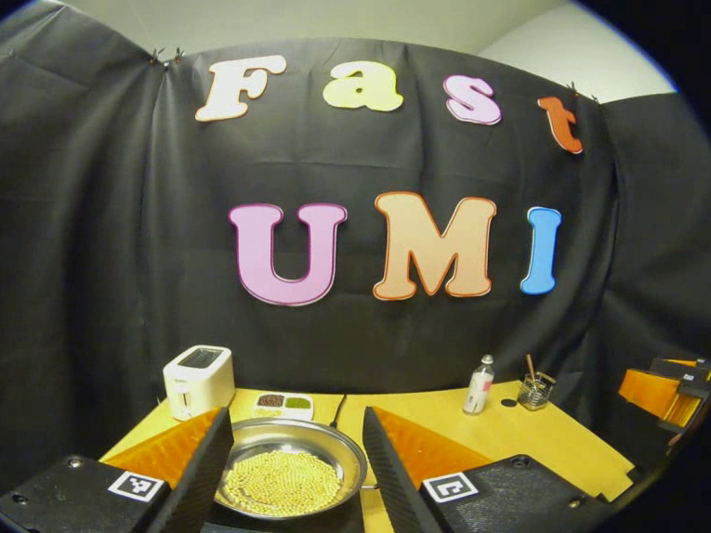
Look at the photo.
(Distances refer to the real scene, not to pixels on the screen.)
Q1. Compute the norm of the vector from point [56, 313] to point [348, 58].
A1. 44.7 inches

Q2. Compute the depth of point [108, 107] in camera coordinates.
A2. 20.0 inches.

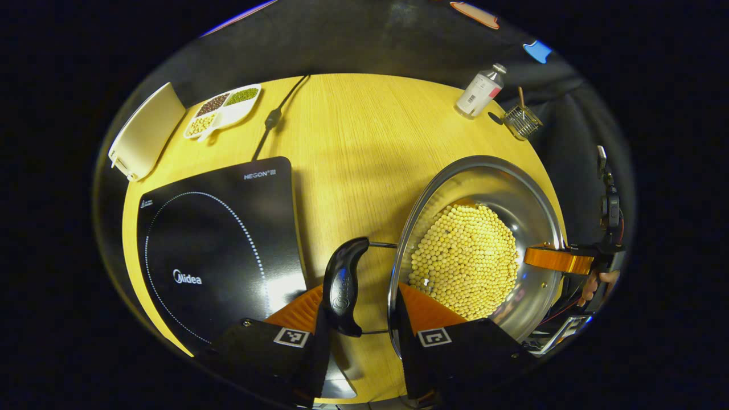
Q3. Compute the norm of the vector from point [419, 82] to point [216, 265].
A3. 21.3 inches

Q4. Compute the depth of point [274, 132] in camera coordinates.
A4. 8.7 inches.

